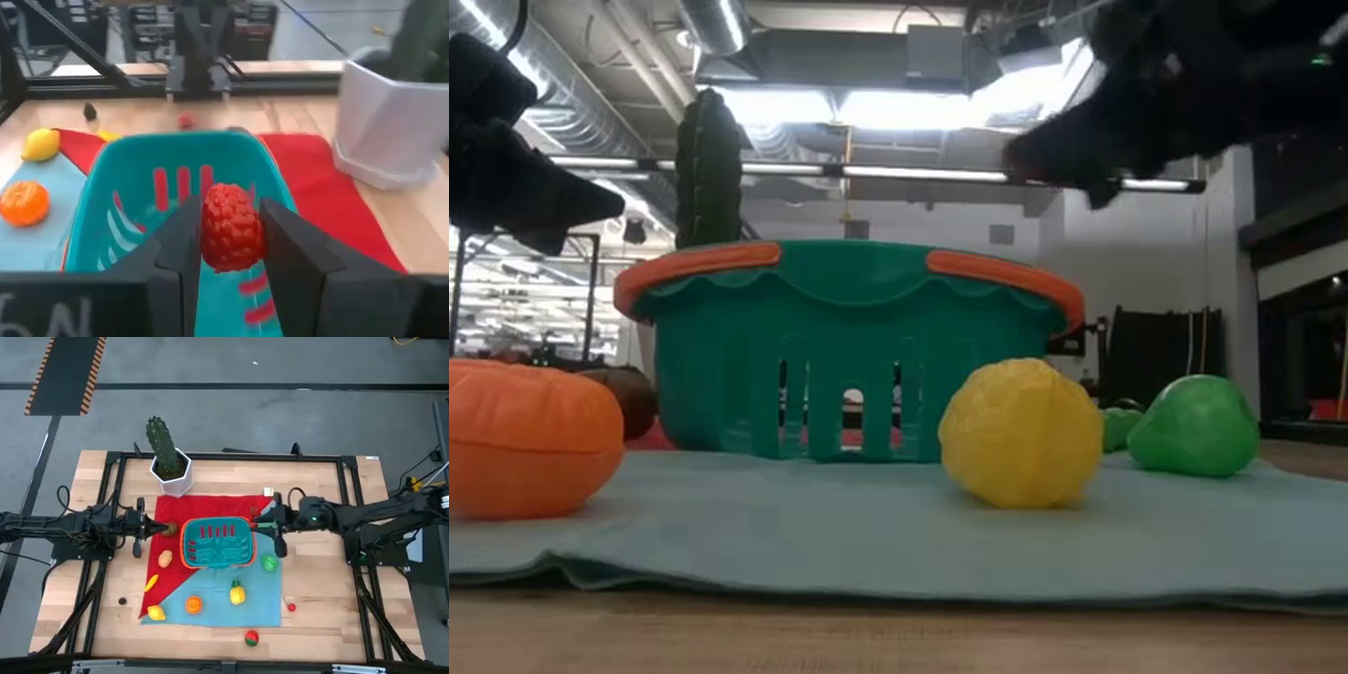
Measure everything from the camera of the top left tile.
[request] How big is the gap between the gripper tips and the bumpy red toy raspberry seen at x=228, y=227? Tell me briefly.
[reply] roughly 11 millimetres
